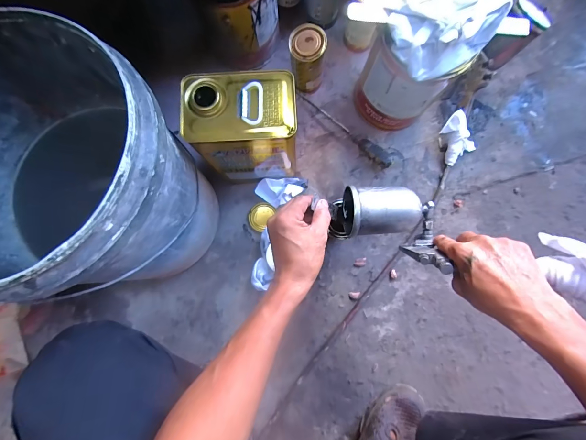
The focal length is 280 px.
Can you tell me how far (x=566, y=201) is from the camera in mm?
641

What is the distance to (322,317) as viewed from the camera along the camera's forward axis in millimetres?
619

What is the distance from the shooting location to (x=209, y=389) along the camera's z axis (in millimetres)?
298

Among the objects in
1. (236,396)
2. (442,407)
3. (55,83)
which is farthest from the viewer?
(442,407)

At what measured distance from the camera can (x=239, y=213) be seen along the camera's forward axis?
627 mm

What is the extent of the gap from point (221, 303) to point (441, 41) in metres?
0.617

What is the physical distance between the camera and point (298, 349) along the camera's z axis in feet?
2.025

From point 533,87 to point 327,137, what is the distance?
49.0 cm

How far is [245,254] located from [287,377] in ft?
0.923

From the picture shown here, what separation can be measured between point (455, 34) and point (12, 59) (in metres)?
0.595

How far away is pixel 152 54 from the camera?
0.680m

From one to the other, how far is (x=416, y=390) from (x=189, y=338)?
1.644 ft

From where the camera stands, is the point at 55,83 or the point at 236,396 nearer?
the point at 236,396

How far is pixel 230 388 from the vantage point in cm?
30.4

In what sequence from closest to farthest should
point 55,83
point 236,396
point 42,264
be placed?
1. point 42,264
2. point 236,396
3. point 55,83

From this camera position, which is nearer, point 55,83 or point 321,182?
point 55,83

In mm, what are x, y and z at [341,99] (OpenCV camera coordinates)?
(113, -283, 669)

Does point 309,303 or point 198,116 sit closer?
point 198,116

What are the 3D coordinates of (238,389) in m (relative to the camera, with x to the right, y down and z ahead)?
(-0.059, 0.183, 0.307)

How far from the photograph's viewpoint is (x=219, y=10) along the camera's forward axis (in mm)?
502

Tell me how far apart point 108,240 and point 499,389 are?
0.796 metres

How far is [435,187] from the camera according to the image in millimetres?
629

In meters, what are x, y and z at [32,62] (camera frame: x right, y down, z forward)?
(-0.336, -0.203, 0.367)
